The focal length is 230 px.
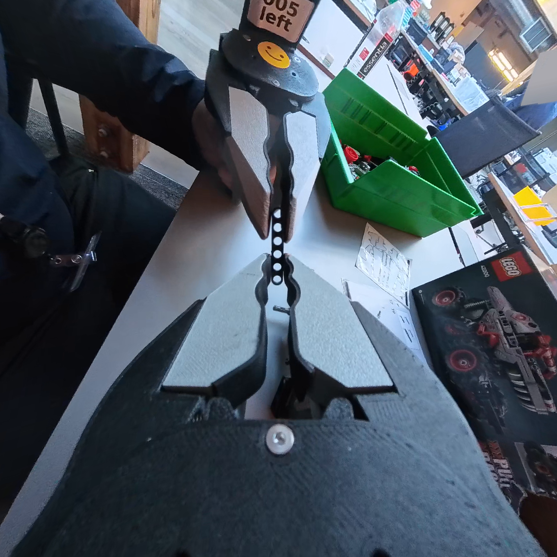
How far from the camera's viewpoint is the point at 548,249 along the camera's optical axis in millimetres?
1629

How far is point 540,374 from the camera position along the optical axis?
0.234 m

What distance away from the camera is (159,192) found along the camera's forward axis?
1.112 m

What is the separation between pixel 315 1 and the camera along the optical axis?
0.151 m

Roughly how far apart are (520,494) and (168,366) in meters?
0.342

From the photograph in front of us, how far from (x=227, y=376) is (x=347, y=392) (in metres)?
0.033

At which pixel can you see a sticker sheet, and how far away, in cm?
(383, 271), 36.3 cm

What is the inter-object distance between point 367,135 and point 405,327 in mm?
382

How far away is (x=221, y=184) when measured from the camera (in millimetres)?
267

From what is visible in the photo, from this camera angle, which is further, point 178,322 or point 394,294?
point 394,294

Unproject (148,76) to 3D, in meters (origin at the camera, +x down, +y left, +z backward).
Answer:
(-0.211, 0.135, -0.243)

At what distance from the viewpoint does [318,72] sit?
61.1 centimetres

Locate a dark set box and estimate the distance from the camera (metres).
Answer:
(494,346), 0.270 metres

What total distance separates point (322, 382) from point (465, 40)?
787.6 cm

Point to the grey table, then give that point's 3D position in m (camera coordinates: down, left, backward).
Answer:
(193, 271), at (-0.006, 0.075, -0.204)

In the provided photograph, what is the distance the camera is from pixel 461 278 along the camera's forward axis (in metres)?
0.322

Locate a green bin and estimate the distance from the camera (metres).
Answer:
(392, 193), 0.342 metres

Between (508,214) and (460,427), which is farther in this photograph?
(508,214)

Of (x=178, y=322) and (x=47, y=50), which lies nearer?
(x=178, y=322)

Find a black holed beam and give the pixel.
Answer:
(277, 241)

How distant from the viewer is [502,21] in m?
4.679

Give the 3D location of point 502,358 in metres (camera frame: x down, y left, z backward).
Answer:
(0.090, -0.251, -0.261)

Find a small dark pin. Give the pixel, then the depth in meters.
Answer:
(279, 308), 0.213 meters
